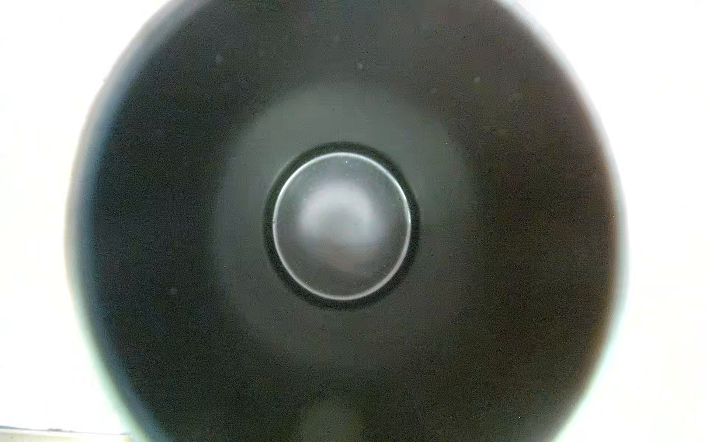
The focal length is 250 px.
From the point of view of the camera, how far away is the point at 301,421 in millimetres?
89

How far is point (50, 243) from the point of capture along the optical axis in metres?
0.135

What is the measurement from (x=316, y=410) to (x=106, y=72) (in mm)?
192

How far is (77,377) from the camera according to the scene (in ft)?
0.443

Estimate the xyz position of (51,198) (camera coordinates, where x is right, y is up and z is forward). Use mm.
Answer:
(-161, 9, 136)

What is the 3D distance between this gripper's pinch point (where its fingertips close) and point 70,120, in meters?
0.187

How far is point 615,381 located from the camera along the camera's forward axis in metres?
0.144

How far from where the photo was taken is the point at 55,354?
13.5cm

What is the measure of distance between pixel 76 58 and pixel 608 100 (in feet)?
1.009

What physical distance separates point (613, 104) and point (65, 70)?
1.036ft

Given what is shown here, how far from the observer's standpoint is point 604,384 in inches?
5.68

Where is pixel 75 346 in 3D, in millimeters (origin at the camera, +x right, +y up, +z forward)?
(-147, -66, 135)

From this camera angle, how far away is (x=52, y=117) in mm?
137

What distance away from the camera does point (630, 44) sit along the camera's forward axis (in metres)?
0.148

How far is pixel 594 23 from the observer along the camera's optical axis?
148 millimetres

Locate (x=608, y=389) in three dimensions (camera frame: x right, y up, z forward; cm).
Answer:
(15.4, -9.4, 14.5)

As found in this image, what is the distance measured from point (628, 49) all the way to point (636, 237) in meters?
0.105

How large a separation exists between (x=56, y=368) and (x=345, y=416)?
167 mm

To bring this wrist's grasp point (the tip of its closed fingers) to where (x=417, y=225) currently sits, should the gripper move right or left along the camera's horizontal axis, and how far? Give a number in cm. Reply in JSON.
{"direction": "right", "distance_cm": 4.1}

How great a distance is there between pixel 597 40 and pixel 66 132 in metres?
0.310
